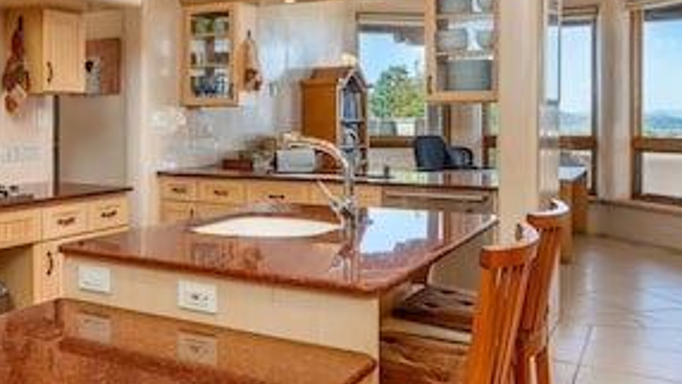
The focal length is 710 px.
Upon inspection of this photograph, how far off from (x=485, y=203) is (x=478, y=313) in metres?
2.89

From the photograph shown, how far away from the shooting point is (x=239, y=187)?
480cm

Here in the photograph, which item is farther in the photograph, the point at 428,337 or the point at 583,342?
the point at 583,342

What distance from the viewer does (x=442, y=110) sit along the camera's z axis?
844 cm

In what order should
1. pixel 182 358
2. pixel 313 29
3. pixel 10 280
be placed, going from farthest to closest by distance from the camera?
1. pixel 313 29
2. pixel 10 280
3. pixel 182 358

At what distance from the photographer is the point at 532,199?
372 cm

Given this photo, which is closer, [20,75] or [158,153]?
[20,75]

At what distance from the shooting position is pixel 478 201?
177 inches

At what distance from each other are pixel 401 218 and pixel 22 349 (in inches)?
61.3

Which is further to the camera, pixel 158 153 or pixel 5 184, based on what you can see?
pixel 158 153

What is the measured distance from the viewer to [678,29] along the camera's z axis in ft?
25.2

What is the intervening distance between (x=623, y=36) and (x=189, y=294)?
713 centimetres

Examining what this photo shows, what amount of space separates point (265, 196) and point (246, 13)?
1378mm

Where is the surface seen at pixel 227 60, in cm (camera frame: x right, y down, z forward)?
(-83, -95, 504)

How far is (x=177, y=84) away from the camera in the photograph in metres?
5.09

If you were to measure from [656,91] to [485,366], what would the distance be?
6882 millimetres

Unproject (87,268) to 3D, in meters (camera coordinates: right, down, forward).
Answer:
(-0.74, 0.22, 1.99)

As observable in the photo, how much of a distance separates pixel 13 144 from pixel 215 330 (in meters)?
2.64

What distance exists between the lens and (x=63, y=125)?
5.07 meters

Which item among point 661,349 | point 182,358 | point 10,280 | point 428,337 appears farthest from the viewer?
point 661,349

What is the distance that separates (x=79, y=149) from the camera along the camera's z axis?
16.4 ft

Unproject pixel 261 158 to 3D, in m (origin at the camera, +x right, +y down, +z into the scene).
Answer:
(-0.69, -0.28, 5.92)

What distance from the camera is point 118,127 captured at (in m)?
4.84
